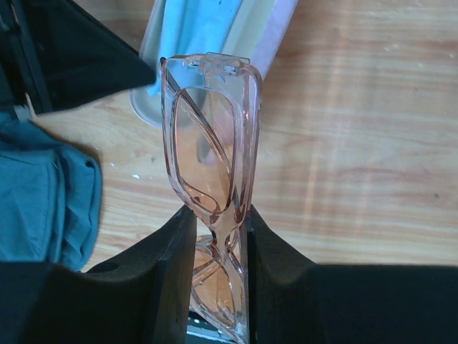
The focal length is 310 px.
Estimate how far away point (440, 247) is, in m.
0.241
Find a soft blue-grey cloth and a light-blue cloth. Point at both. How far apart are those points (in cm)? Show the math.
Soft blue-grey cloth: pixel (16, 183), depth ≈ 28.2 cm
Light-blue cloth: pixel (197, 19), depth ≈ 22.5 cm
Difference in the image plane ≈ 21.3 cm
Depth difference = 28.2 - 22.5 = 5.7 cm
Straight-line distance = √(difference in the image plane² + depth difference²) = √(21.3² + 5.7²) = 22.0 cm
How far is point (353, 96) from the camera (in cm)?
22.7
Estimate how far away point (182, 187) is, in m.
0.140
